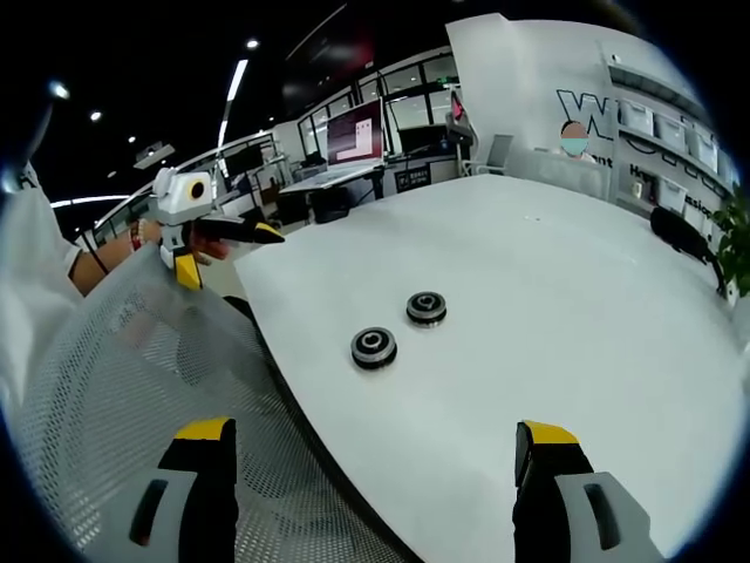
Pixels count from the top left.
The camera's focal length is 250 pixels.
Find the depth of the small metal wheel near (373, 345). Tell me briefly. -> Maybe 0.224 meters.
Jaw opening for the small metal wheel near (373, 345)? Tell me briefly. -> Around 0.041 meters across.
